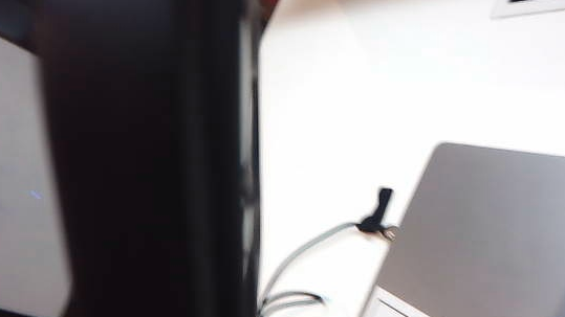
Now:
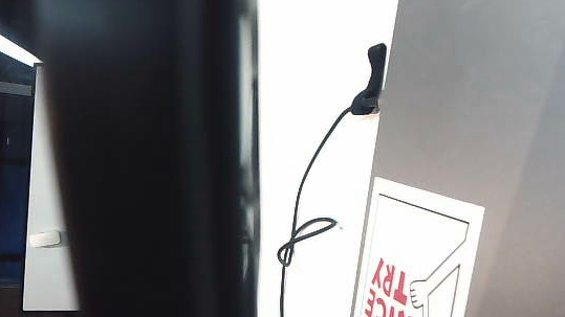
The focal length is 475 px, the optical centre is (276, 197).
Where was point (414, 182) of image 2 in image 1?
[413, 303]
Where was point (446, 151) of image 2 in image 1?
[444, 292]
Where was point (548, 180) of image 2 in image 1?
out of view
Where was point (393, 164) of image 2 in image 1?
[397, 283]
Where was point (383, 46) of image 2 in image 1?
[391, 191]
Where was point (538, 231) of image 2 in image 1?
out of view
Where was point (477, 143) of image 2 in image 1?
[469, 296]
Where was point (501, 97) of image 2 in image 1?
[492, 275]
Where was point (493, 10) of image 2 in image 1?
[496, 221]
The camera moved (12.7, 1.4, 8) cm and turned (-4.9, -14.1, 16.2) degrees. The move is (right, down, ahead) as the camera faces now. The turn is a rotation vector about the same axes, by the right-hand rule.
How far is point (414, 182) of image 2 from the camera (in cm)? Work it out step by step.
In image 1: (413, 303)
Lens distortion: small
With the camera's turn undone = (413, 303) rotated by (4.9, 14.1, -16.2) degrees = (570, 207)
Parallax in x = 570 - 414 = 156 px
Pixels from centre = 570 - 276 = 294 px
Depth = (focal length · move right - pixels from centre · move ahead) / parallax = (475 · 12.7 - 294 · 8) / 156 = (6032.5 - 2352) / 156 = 3680.5 / 156 = 23.6 cm
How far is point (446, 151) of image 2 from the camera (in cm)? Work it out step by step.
In image 1: (444, 292)
Lens distortion: small
With the camera's turn undone = (444, 292) rotated by (4.9, 14.1, -16.2) degrees = (605, 186)
Parallax in x = 605 - 446 = 159 px
Pixels from centre = 605 - 276 = 329 px
Depth = (focal length · move right - pixels from centre · move ahead) / parallax = (475 · 12.7 - 329 · 8) / 159 = (6032.5 - 2632) / 159 = 3400.5 / 159 = 21.4 cm
